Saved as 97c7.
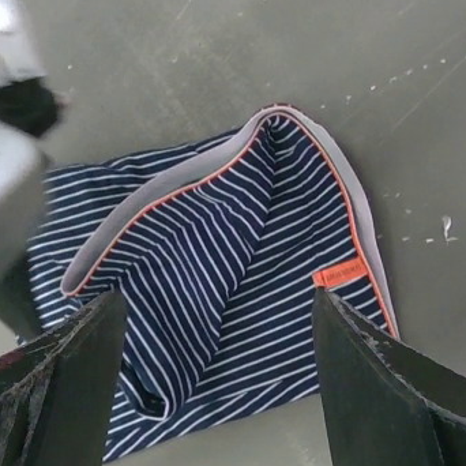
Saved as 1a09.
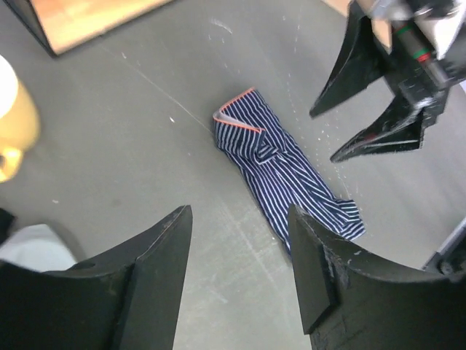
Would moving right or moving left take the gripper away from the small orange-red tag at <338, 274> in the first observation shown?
Left.
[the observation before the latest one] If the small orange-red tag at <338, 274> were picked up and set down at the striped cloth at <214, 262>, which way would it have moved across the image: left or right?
Left.
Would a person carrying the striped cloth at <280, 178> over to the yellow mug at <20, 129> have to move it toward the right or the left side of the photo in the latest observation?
Left.
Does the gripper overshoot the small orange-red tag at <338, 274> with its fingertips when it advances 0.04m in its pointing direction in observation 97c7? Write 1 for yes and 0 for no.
0
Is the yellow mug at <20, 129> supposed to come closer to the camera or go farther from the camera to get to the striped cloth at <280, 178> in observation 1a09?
Farther.
